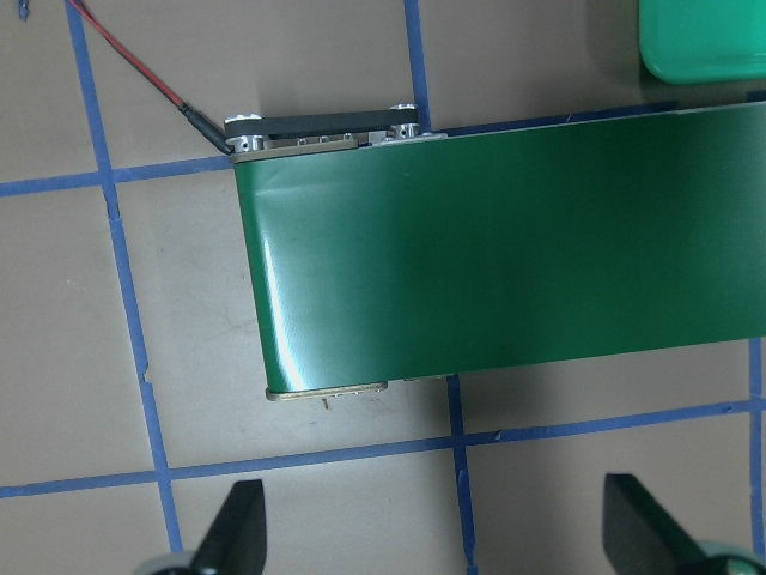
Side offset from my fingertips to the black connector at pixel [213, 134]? 14.0 cm left.
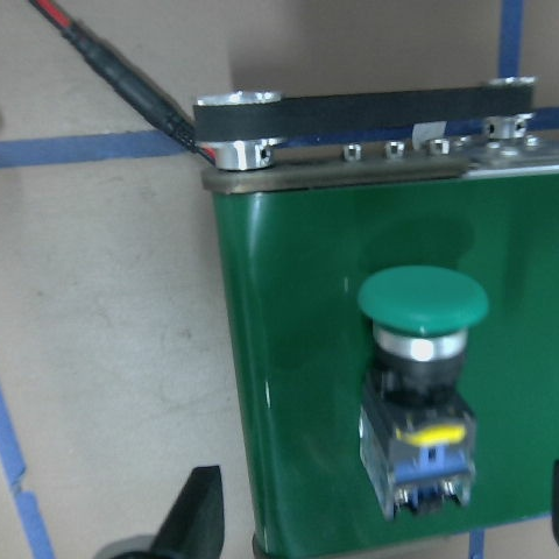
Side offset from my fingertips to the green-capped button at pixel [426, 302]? 1.4 cm right.
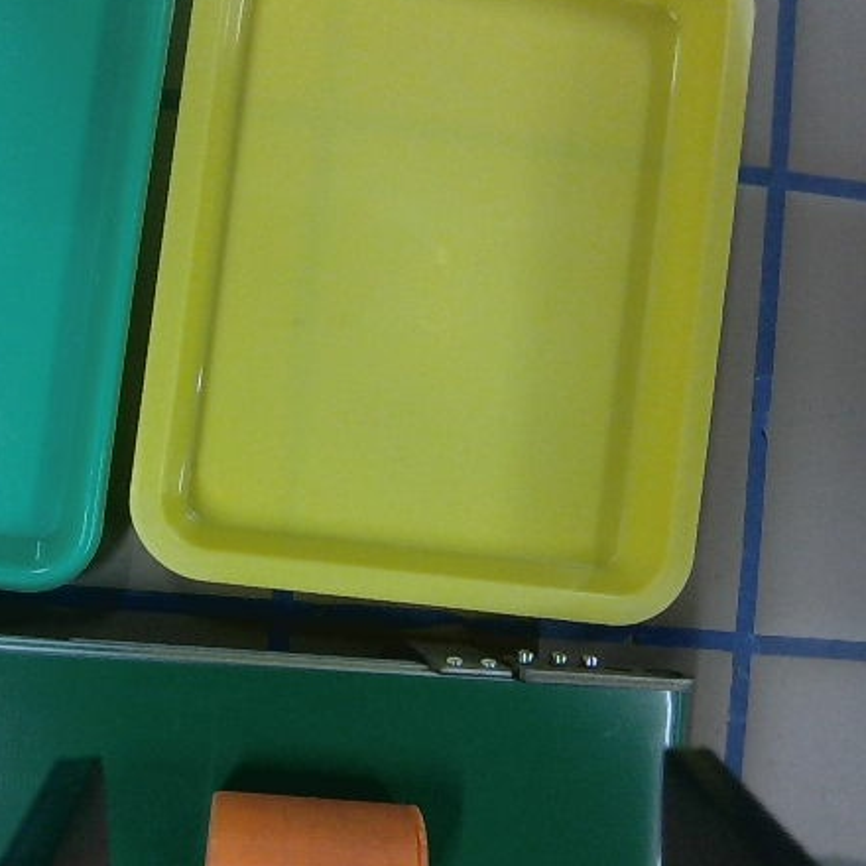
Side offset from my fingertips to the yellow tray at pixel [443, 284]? 5.3 cm right.
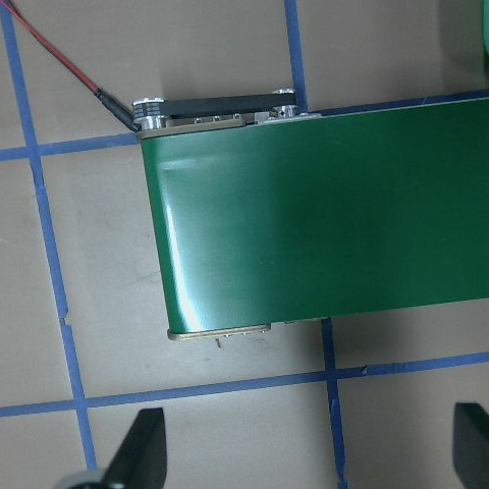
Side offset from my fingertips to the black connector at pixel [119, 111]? 14.2 cm left.
